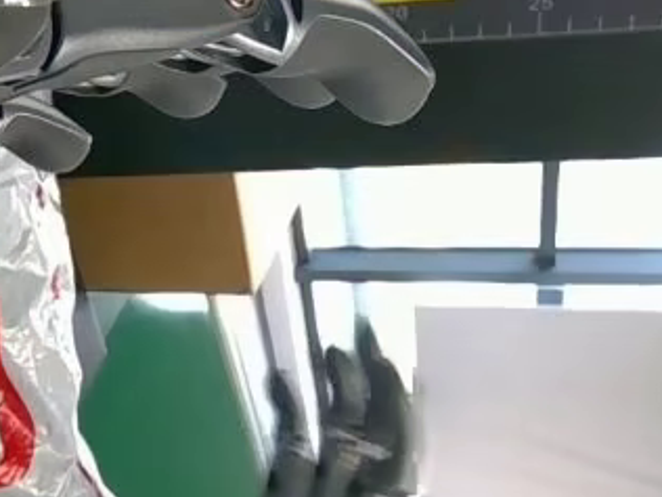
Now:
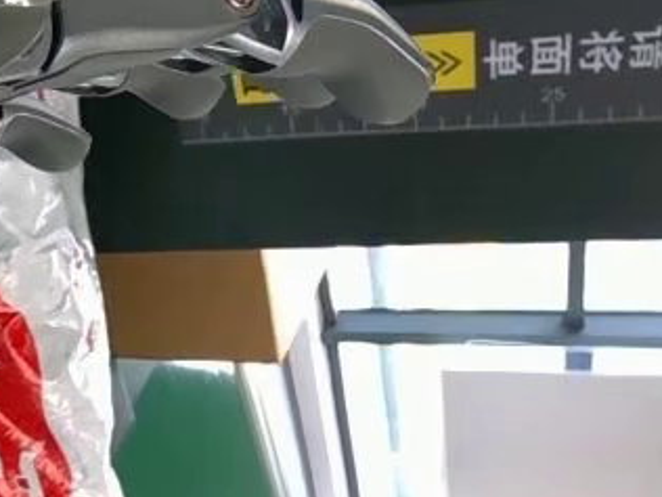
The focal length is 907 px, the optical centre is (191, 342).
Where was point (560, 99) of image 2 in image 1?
[548, 8]
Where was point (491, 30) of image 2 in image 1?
out of view
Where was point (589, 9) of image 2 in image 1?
out of view
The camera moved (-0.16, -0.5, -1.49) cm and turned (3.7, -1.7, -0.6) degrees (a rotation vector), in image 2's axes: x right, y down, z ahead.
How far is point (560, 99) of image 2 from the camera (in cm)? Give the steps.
Same point in image 1: (548, 8)
Lens distortion: small
Without the rotation = (548, 8) rotated by (-3.7, 1.7, 0.6) degrees = (575, 73)
Shift in y = 73 - 99 = -26 px
Pixels from centre = 73 - 342 = -269 px
Depth = (focal length × move down - pixels from centre × move ahead) / shift = (907 × (-0.5) - (-269) × (-1.49)) / (-26) = (-453.5 - 400.81) / (-26) = -854.31 / (-26) = 32.9 cm
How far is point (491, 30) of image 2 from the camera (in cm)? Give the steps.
Same point in image 1: out of view, so can't triangulate
Depth ≈ 32.0 cm
